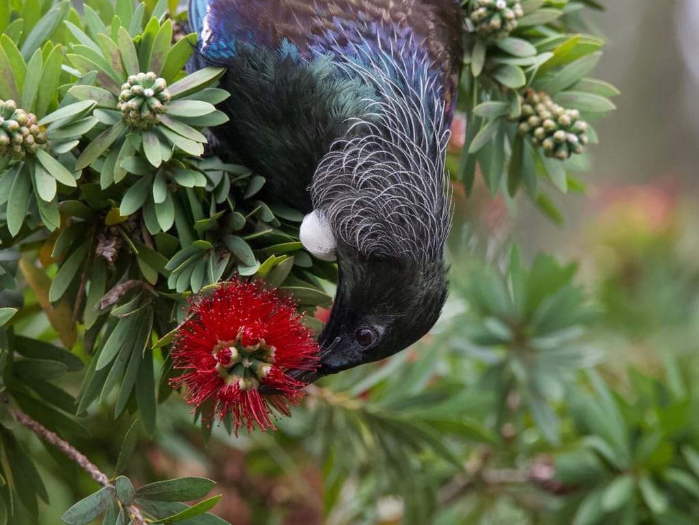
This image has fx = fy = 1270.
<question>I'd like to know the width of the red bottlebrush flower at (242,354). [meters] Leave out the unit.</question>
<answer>0.054</answer>
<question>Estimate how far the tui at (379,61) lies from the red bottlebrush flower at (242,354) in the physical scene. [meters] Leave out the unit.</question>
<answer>0.155</answer>
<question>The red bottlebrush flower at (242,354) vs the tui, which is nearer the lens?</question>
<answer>red bottlebrush flower</answer>
